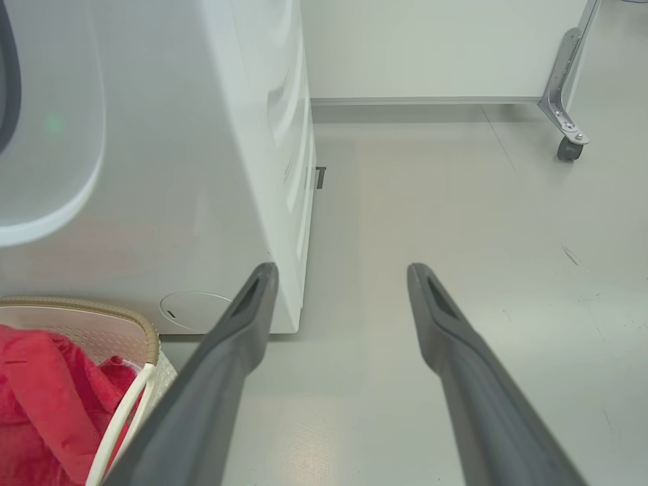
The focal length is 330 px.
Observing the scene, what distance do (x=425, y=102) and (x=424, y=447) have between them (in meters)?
0.767

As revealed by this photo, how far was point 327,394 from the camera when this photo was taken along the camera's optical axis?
419mm

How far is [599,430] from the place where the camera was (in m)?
0.359

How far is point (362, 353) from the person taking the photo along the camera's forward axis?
18.02 inches

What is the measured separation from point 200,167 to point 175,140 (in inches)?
1.03

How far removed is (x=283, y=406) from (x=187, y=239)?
0.247 metres

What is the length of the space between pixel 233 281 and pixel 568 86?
0.892 meters

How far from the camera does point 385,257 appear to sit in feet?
1.919

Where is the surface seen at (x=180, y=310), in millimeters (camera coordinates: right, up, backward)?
(-181, -85, -411)

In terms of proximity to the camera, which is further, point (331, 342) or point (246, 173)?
point (331, 342)

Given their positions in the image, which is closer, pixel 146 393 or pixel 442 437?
pixel 146 393

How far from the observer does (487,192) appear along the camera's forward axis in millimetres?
691

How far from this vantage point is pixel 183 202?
287 mm

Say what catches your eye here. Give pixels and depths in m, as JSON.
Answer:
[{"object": "pale wall", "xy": [438, 48], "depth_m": 0.752}, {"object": "castered metal leg", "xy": [566, 146], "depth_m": 0.730}]

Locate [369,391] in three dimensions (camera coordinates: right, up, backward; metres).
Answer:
(0.059, -0.194, -0.419)

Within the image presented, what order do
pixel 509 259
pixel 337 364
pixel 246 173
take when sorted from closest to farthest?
pixel 246 173
pixel 337 364
pixel 509 259

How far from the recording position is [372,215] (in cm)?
66.8

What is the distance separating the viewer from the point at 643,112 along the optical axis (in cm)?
89.0
